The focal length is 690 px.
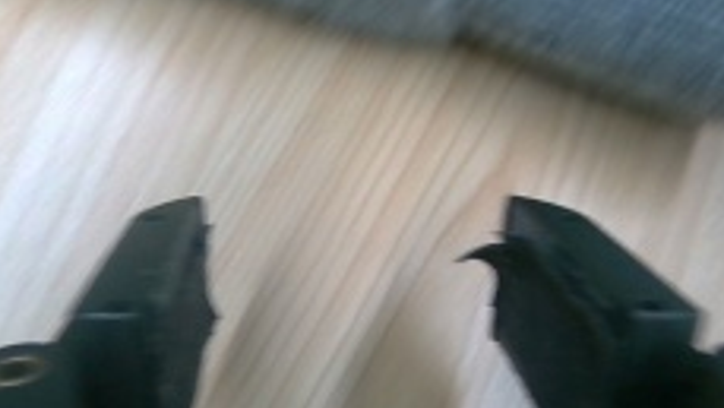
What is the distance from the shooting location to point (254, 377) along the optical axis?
0.114m

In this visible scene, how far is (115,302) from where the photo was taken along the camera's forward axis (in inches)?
2.83

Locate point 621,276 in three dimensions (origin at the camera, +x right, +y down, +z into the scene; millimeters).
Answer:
(29, 8, 80)

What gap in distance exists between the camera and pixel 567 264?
0.084 m

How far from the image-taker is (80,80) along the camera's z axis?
5.23 inches

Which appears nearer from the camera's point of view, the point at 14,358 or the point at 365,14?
the point at 14,358

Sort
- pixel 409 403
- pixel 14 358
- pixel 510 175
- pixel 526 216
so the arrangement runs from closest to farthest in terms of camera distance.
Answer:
pixel 14 358
pixel 526 216
pixel 409 403
pixel 510 175

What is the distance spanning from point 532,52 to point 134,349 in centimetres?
10.1

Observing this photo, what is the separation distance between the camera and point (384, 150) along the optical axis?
0.136m

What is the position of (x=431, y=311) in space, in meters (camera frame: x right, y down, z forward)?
(0.012, 0.020, 0.124)

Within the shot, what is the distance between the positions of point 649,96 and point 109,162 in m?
0.105

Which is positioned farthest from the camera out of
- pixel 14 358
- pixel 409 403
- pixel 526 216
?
pixel 409 403

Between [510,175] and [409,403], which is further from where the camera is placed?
[510,175]

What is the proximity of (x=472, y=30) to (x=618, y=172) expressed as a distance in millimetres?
41

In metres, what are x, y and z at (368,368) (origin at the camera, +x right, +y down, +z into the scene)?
(0.001, 0.029, 0.118)

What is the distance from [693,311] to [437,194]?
0.066 metres

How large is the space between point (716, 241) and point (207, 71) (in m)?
0.106

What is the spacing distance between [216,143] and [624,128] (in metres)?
0.083

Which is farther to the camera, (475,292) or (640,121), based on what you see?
(640,121)

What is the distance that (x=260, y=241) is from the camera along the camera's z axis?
0.124m

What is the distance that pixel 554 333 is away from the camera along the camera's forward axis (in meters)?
0.085

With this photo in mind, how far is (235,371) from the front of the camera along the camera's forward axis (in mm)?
114

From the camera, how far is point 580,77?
0.145 m
